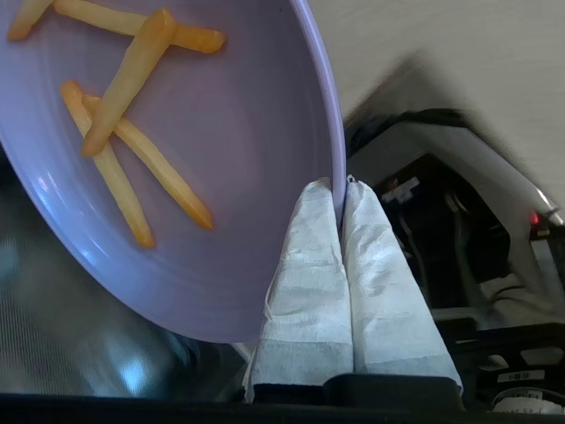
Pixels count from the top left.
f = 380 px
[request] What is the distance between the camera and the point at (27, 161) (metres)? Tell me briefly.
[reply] 0.203 metres from the camera.
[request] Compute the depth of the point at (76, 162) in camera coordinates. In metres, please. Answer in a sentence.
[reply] That's 0.211 metres.
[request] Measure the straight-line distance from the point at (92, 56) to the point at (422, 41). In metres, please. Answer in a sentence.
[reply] That's roughly 0.174 metres.
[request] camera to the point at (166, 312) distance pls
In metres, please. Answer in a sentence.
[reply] I'd say 0.203 metres.
